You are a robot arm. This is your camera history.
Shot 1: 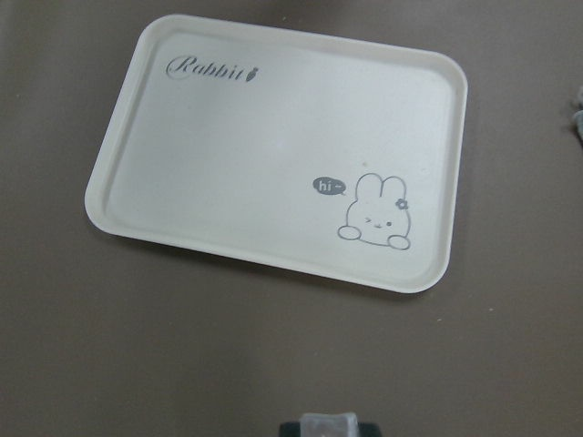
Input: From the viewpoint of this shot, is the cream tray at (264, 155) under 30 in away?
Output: yes
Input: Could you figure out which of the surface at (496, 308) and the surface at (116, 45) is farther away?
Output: the surface at (116, 45)
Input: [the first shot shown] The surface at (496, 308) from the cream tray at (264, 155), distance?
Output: ~9.1 in
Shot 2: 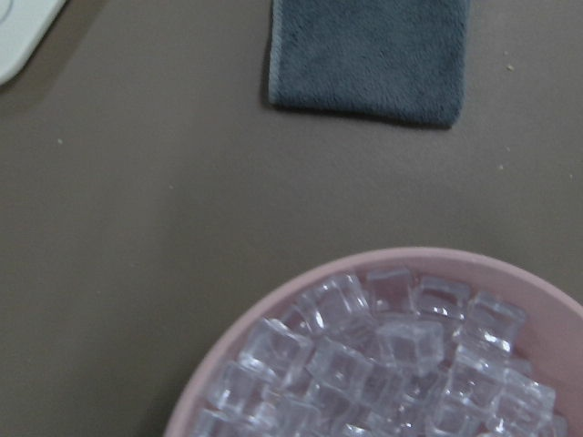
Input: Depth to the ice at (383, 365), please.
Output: ~8.0 in
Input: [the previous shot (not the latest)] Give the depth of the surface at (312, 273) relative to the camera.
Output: ~13.2 in
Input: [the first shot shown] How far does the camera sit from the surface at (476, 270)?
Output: ~13.5 in
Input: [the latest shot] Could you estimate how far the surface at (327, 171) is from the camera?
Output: ~10.6 in
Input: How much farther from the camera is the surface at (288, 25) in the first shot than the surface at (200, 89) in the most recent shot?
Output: 5.6 in
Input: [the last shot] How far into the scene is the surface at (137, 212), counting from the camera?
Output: ~10.3 in
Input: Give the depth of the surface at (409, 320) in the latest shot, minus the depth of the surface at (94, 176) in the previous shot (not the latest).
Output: -6.9 in
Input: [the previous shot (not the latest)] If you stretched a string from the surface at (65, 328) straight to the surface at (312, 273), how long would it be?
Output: ~8.2 in
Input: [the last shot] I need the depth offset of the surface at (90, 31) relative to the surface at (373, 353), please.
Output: ~2.8 in
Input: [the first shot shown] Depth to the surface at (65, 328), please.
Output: ~13.6 in
